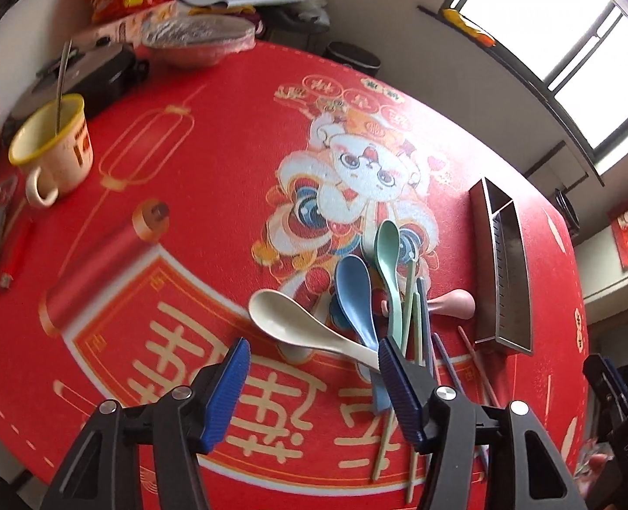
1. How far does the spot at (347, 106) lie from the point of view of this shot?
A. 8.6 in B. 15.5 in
B.
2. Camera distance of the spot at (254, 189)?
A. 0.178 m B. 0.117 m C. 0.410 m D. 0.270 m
D.
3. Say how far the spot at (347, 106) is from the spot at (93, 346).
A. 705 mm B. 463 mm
B.
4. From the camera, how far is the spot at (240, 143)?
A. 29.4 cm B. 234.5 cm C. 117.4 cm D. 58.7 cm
A.
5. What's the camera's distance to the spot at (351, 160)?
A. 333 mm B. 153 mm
A.
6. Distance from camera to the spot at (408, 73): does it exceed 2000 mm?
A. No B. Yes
A.
